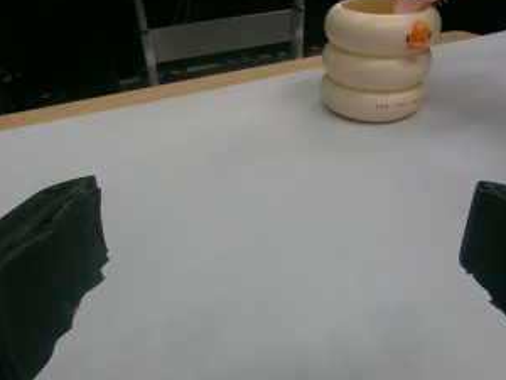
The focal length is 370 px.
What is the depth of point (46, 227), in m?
0.068
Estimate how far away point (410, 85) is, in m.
0.332
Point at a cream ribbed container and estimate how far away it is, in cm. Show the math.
Location: (375, 53)
Edge pixels: (325, 46), (427, 71)
Size in pixels = sqrt((427 - 325)^2 + (71 - 46)^2) = 105 px
True size ≈ 9.4 cm
Depth = focal length * true size / size in pixels = 370 * 9.4 / 105 = 33.1 cm
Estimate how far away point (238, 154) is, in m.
0.317
